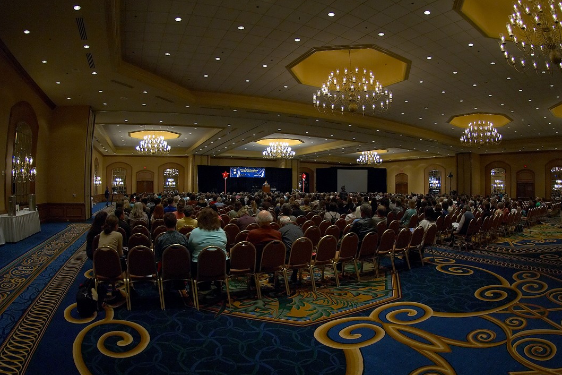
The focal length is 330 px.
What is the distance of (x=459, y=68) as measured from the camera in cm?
974

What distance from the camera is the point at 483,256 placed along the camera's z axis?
22.0 feet

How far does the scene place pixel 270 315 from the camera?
3692 mm

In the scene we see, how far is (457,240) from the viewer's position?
28.1ft

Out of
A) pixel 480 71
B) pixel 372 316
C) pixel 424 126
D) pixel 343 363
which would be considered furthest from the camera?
pixel 424 126

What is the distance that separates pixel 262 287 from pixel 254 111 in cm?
964

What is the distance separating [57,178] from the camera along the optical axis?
459 inches

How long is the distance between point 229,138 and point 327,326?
17.9 metres

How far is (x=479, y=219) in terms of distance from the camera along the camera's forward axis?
767 cm

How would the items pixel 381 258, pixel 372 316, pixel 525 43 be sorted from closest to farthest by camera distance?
1. pixel 372 316
2. pixel 381 258
3. pixel 525 43

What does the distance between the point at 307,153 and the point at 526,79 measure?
19122 mm

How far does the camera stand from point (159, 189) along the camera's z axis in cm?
2947

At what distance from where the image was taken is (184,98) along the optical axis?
11.3 m

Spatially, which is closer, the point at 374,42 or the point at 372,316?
the point at 372,316

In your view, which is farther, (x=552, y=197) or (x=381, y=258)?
(x=552, y=197)

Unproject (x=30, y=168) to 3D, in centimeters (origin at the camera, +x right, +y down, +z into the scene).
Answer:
(-766, -59, 996)

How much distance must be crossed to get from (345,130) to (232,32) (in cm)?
1124

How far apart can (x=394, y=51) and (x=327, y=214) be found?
4.78 metres

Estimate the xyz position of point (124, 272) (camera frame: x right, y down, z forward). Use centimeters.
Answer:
(-201, 109, 418)

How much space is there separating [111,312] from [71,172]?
395 inches

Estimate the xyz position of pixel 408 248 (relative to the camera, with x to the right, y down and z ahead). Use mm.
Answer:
(2221, 1055, 5745)

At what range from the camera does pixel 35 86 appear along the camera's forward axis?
9798mm
